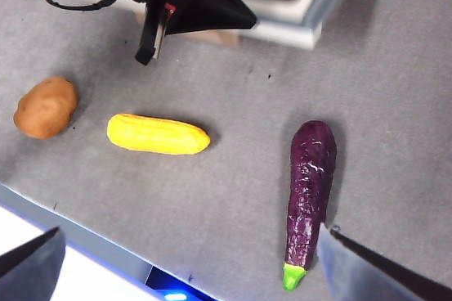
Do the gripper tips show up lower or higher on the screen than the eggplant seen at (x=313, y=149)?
lower
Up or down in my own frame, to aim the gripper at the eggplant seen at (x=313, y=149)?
down
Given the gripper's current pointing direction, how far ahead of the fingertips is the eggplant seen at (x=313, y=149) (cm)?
22.1
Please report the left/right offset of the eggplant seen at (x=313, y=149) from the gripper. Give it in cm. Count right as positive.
+11.3
